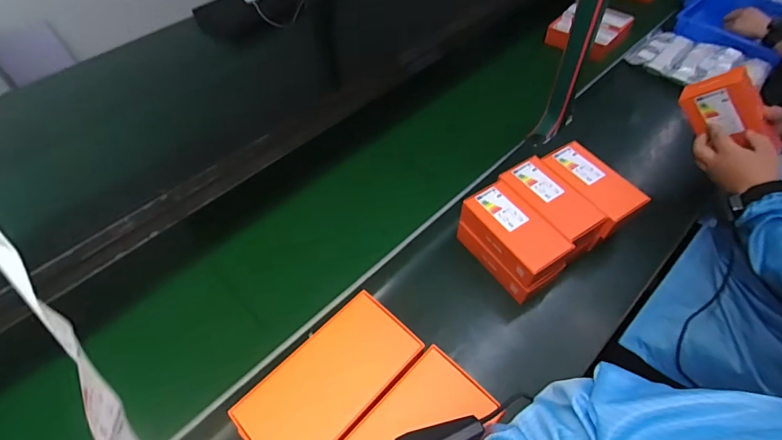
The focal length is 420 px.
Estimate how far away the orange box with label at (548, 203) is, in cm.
81.7
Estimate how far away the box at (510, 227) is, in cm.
77.6
